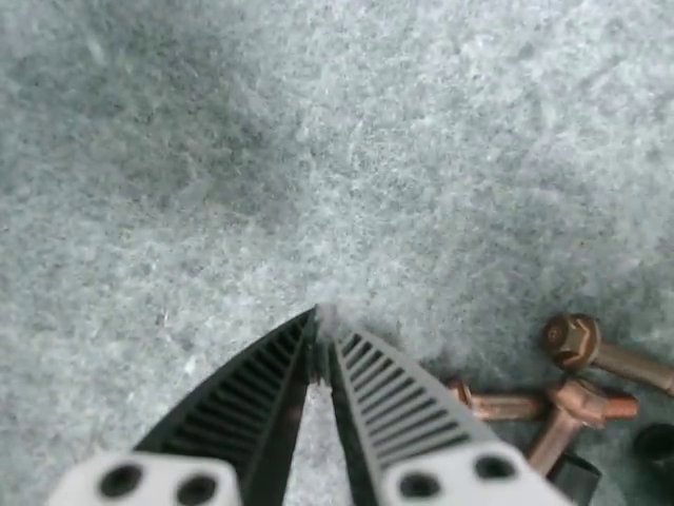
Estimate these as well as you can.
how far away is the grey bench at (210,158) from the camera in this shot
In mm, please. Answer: Roughly 159 millimeters.
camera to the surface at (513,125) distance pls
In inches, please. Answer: Roughly 6.7 inches.
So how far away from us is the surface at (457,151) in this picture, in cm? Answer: Roughly 16.8 centimeters.
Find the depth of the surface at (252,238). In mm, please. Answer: Roughly 161 millimeters.
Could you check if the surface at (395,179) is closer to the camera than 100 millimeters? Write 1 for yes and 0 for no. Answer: 0
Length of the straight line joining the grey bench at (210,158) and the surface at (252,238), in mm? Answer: Roughly 30 millimeters.
